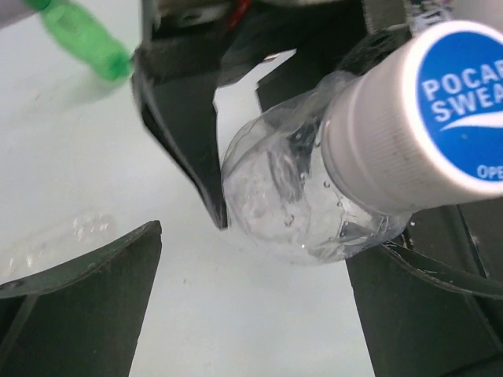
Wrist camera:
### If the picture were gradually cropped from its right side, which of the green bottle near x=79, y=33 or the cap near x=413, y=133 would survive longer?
the green bottle

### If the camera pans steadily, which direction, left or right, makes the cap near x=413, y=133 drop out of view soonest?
left

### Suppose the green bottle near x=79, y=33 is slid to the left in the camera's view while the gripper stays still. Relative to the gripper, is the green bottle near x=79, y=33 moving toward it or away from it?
away from it

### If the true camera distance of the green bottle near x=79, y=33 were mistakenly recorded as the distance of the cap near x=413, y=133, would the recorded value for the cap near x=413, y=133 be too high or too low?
too high

